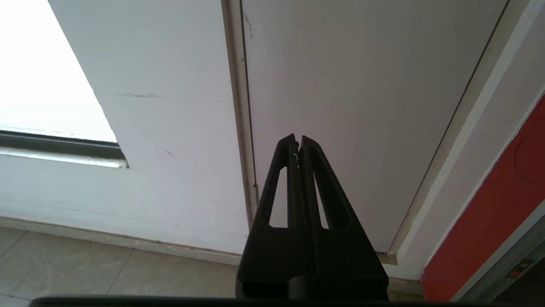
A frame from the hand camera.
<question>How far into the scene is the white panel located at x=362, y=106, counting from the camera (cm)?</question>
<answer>~68.8 cm</answer>
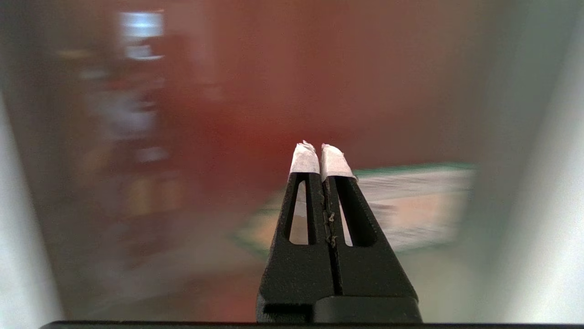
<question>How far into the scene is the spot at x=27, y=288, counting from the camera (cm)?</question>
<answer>~23.6 cm</answer>
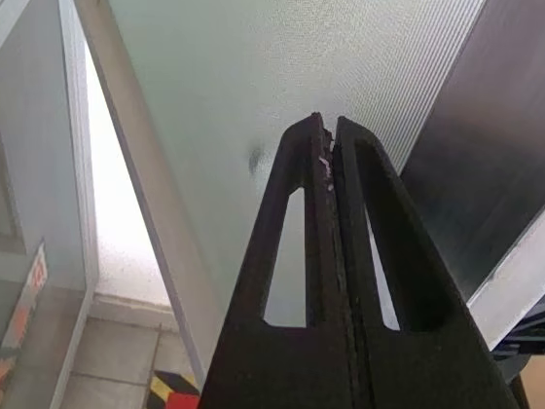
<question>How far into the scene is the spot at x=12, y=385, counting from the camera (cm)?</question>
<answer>~81.1 cm</answer>
